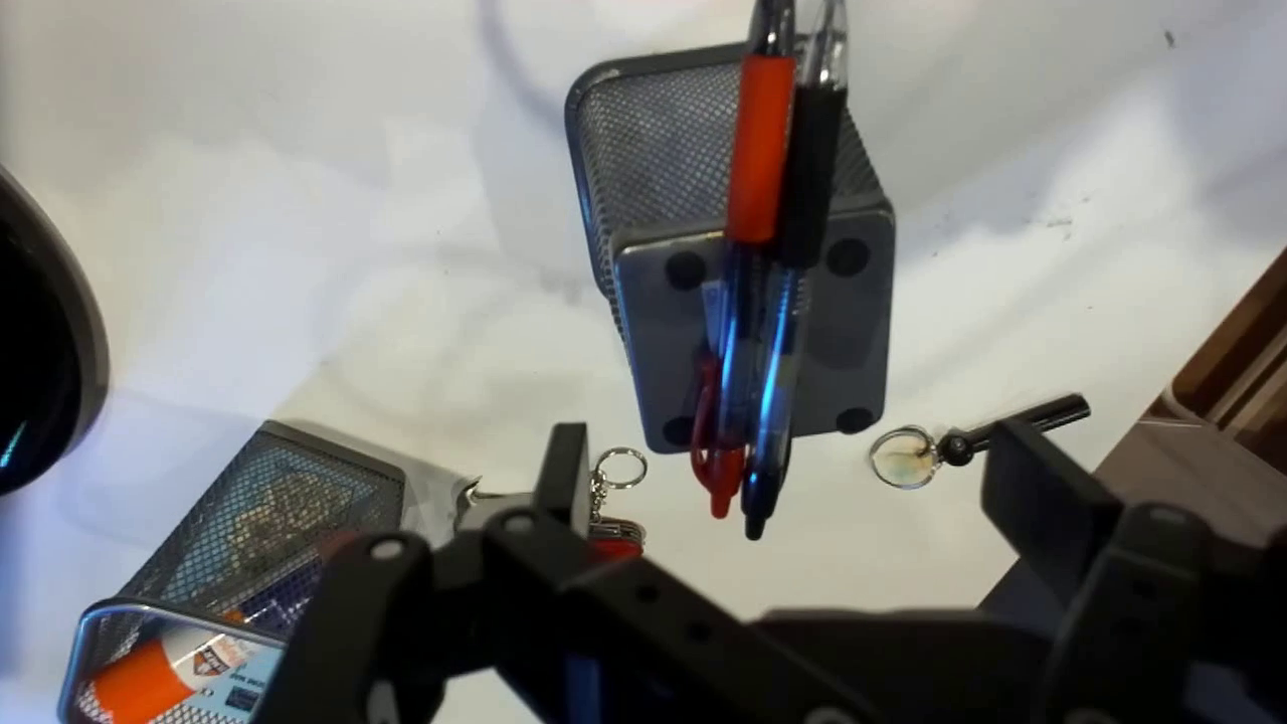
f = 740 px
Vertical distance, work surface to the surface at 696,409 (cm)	11.3
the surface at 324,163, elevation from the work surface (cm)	0.0
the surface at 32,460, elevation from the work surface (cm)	1.9
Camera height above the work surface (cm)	26.3
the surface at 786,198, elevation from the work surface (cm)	11.9
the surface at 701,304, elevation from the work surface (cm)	10.9
